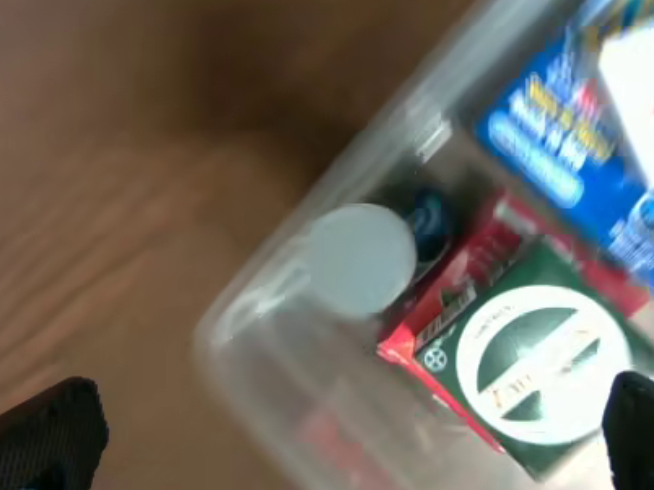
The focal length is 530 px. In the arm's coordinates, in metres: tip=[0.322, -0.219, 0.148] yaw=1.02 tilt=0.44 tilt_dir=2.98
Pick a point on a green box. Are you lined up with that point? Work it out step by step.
Green box: pixel (540, 362)
Spot straight below the gripper: (369, 329)
Error right in the image ≈ 0.055 m
Error up in the image ≈ -0.020 m
Image right, in the arm's axes = (cos(yaw), sin(yaw)) = (cos(1.02), sin(1.02)) = (0.523, 0.852)
Image up, in the arm's axes = (-sin(yaw), cos(yaw)) = (-0.852, 0.523)
Move = error right × image right + error up × image up = 0.055 × (0.523, 0.852) + (-0.020) × (-0.852, 0.523) = (0.046, 0.036) m
Target = tip + move = (0.322, -0.219) + (0.046, 0.036) = (0.368, -0.183) m
Distance to move = √(0.046² + 0.036²) = 0.058 m
Lined up (within 0.02 m)? 0.058 ≥ 0.02, so no
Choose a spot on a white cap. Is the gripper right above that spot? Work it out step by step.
White cap: pixel (360, 258)
Spot straight below the gripper: (369, 329)
Error right in the image ≈ -0.003 m
Error up in the image ≈ 0.020 m
Image right, in the arm's axes = (cos(yaw), sin(yaw)) = (cos(1.02), sin(1.02)) = (0.523, 0.852)
Image up, in the arm's axes = (-sin(yaw), cos(yaw)) = (-0.852, 0.523)
Move = error right × image right + error up × image up = -0.003 × (0.523, 0.852) + 0.020 × (-0.852, 0.523) = (-0.019, 0.008) m
Target = tip + move = (0.322, -0.219) + (-0.019, 0.008) = (0.303, -0.211) m
Distance to move = √((-0.019)² + 0.008²) = 0.021 m
Lined up (within 0.02 m)? 0.021 ≥ 0.02, so no
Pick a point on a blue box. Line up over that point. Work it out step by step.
Blue box: pixel (597, 183)
Spot straight below the gripper: (369, 329)
Error right in the image ≈ 0.081 m
Error up in the image ≈ 0.043 m
Image right, in the arm's axes = (cos(yaw), sin(yaw)) = (cos(1.02), sin(1.02)) = (0.523, 0.852)
Image up, in the arm's axes = (-sin(yaw), cos(yaw)) = (-0.852, 0.523)
Move = error right × image right + error up × image up = 0.081 × (0.523, 0.852) + 0.043 × (-0.852, 0.523) = (0.006, 0.092) m
Target = tip + move = (0.322, -0.219) + (0.006, 0.092) = (0.328, -0.127) m
Distance to move = √(0.006² + 0.092²) = 0.092 m
Lined up to begin with (within 0.02 m)? 0.092 ≥ 0.02, so no
